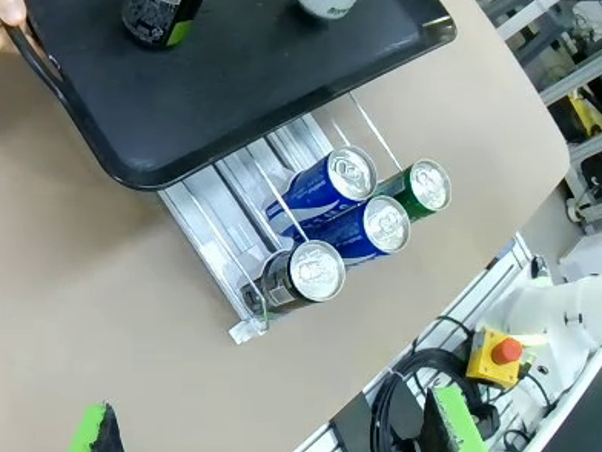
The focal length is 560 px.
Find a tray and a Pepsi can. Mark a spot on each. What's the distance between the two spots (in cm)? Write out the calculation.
Tray: pixel (157, 114), depth ≈ 41.3 cm
Pepsi can: pixel (338, 183), depth ≈ 46.9 cm
Offset across the image ≈ 15.5 cm
Depth offset = 46.9 - 41.3 = 5.6 cm
Distance = sqrt(offset across the image^2 + depth offset^2) = sqrt(15.5^2 + 5.6^2) = 16.5 cm
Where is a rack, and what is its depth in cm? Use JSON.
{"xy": [218, 206], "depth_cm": 57.3}
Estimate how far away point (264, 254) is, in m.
0.580
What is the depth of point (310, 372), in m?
0.579
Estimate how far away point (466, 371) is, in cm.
83.2
